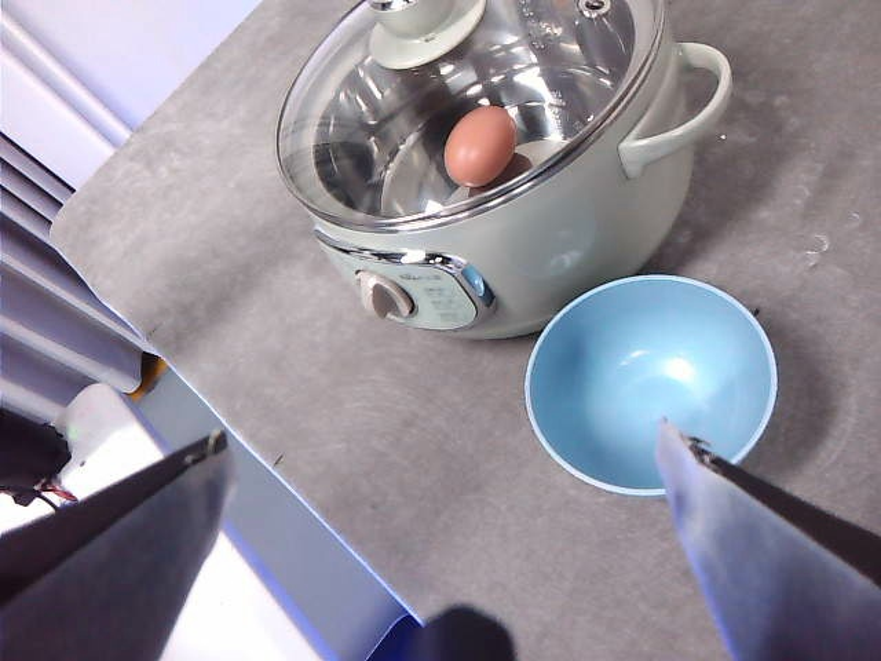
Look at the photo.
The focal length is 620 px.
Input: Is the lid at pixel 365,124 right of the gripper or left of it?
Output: Left.
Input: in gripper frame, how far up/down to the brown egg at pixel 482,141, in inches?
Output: Up: 1.6 inches.
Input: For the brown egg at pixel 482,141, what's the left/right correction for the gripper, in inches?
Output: Right: 0.8 inches.
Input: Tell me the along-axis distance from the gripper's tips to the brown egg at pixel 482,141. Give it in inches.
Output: 11.9 inches.
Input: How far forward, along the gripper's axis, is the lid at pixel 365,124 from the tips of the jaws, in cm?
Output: 36.2 centimetres.
